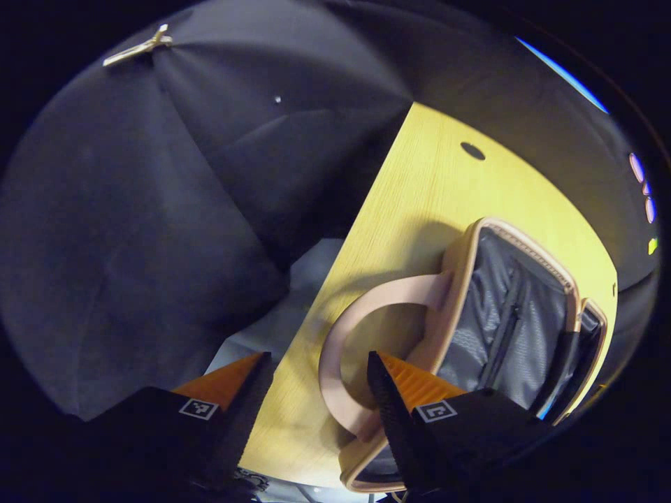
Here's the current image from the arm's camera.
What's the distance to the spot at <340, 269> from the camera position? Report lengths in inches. around 8.2 in
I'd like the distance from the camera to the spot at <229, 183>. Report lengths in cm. around 33.4 cm
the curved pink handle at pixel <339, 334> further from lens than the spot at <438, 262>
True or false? false
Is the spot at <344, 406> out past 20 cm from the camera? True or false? false
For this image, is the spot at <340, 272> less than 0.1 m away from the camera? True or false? false
